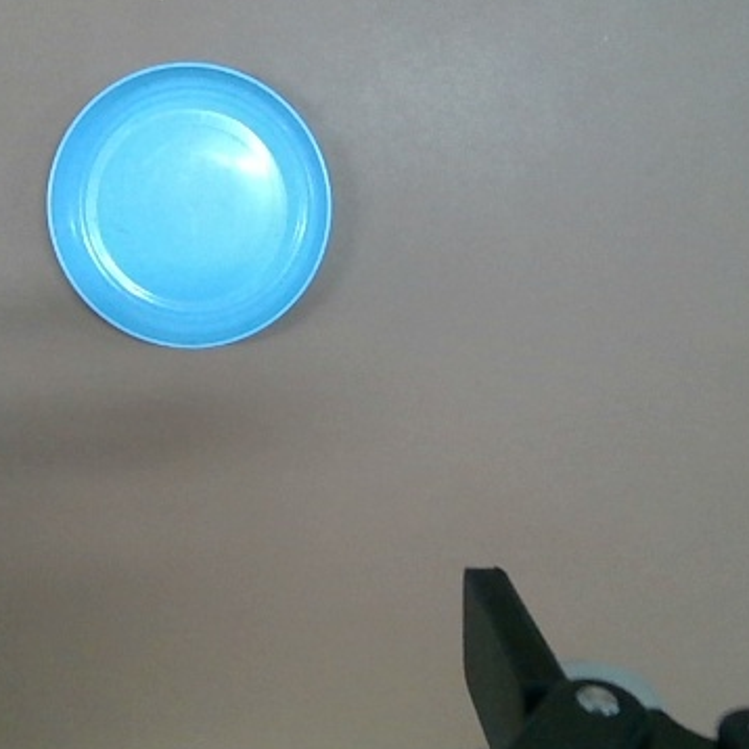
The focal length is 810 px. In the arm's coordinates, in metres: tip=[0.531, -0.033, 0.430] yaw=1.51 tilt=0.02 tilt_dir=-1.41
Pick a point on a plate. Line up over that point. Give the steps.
Plate: pixel (187, 193)
Going straight down, the gripper lands at: (272, 302)
Error right in the picture ≈ -0.060 m
Error up in the picture ≈ 0.078 m
Picture right, in the arm's axes = (cos(yaw), sin(yaw)) = (cos(1.51), sin(1.51)) = (0.061, 0.998)
Picture up, in the arm's axes = (-sin(yaw), cos(yaw)) = (-0.998, 0.061)
Move = error right * picture right + error up * picture up = -0.060 * (0.061, 0.998) + 0.078 * (-0.998, 0.061) = (-0.082, -0.055) m
Goal = tip + move = (0.531, -0.033) + (-0.082, -0.055) = (0.449, -0.088) m
Distance to move = sqrt((-0.082)^2 + (-0.055)^2) = 0.099 m
Lined up before the move (within 0.02 m)? 0.099 >= 0.02, so no
